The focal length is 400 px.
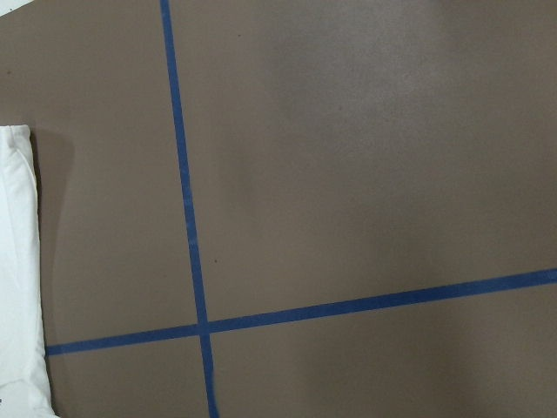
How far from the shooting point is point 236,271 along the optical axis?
357mm

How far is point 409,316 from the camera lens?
0.31m

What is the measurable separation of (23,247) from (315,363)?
1.069 feet

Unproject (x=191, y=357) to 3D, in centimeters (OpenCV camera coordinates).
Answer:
(-7.8, 13.4, 35.9)

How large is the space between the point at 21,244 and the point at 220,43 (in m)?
0.29

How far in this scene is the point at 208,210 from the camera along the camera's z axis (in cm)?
37.3

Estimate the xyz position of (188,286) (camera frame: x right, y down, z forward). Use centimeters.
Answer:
(-8.4, 7.3, 36.9)

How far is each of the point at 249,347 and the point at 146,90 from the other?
0.889 feet

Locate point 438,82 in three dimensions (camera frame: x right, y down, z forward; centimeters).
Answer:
(12.8, -10.1, 32.6)

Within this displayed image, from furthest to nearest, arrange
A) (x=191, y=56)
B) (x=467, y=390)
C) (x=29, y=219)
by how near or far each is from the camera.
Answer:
(x=29, y=219) > (x=191, y=56) > (x=467, y=390)

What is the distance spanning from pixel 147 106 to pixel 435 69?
273 mm

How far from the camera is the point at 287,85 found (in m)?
0.36

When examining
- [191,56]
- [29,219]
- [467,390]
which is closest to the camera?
[467,390]

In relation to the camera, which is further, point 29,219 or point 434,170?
point 29,219

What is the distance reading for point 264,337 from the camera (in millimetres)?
342

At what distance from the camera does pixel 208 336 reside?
1.172 feet

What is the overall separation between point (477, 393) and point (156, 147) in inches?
13.61

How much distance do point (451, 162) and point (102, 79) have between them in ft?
1.18

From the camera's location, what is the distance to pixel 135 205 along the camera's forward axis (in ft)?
1.30

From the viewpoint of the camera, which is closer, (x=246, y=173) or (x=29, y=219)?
(x=246, y=173)

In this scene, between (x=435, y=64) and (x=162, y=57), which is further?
(x=162, y=57)

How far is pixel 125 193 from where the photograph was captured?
0.40m

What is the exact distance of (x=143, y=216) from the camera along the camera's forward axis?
39.3cm
